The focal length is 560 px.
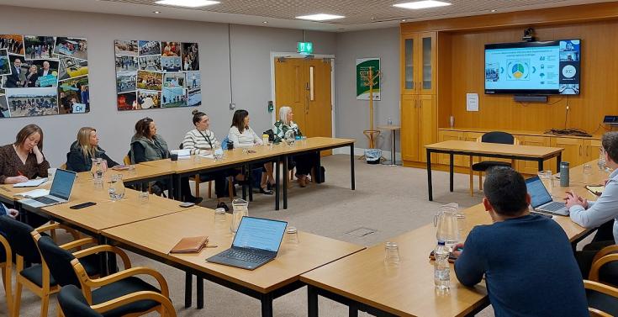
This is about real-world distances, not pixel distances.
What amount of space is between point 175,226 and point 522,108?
689 centimetres

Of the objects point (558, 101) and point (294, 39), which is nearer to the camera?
point (558, 101)

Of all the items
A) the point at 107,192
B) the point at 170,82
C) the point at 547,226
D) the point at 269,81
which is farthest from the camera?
the point at 269,81

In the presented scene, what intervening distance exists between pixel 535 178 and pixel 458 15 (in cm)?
536

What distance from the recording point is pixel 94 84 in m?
7.50

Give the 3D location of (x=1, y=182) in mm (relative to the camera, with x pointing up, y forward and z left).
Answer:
(-205, 4875, 2680)

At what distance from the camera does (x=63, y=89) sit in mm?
7160

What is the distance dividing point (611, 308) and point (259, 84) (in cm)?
767

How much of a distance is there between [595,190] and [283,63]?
22.2 ft

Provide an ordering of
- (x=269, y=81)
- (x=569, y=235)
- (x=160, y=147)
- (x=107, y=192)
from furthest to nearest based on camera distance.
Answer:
(x=269, y=81) > (x=160, y=147) > (x=107, y=192) > (x=569, y=235)

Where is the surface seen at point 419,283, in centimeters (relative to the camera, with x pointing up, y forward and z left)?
(-52, 233, -46)

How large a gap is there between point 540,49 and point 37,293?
7.48 meters

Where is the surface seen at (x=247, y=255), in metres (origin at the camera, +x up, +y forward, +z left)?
(-0.47, 2.74, 0.30)

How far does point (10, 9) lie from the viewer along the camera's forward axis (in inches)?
261

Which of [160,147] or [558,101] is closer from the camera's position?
[160,147]

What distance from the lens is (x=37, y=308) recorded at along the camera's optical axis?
3787mm

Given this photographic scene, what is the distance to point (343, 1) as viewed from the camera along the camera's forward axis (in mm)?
6711

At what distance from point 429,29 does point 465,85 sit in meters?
1.13

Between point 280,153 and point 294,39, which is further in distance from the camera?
point 294,39

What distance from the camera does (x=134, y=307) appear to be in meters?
2.74

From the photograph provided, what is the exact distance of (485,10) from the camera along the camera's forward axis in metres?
7.90

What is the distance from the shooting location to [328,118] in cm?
1113

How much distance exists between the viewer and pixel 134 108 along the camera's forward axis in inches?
313
